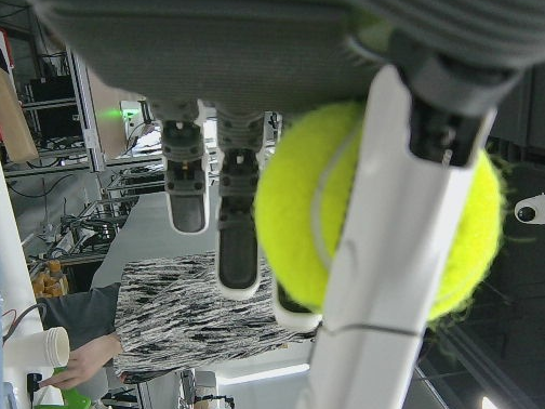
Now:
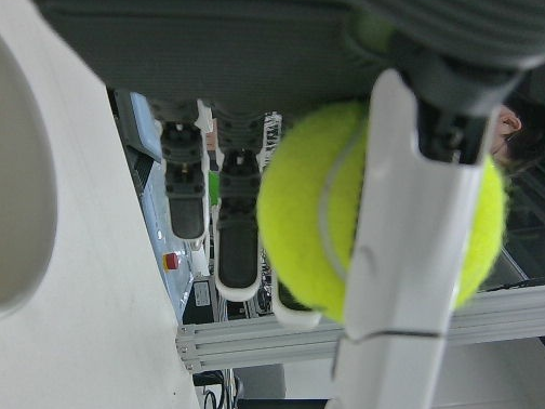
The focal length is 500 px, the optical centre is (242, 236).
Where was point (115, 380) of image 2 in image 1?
out of view
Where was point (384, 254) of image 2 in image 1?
moved
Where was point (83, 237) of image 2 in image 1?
out of view
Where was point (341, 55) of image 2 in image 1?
on the gripper
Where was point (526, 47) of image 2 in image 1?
on the gripper
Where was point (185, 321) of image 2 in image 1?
out of view
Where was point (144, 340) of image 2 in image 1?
out of view
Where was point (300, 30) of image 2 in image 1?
on the gripper
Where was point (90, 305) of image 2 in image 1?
out of view
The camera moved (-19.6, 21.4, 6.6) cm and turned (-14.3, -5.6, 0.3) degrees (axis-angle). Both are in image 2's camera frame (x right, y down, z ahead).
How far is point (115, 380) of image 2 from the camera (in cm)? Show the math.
Match in image 1: out of view, so can't triangulate
Depth ≈ 44.5 cm
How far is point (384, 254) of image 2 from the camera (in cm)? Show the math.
Match in image 1: it moved, so can't triangulate
Depth ≈ 7.7 cm
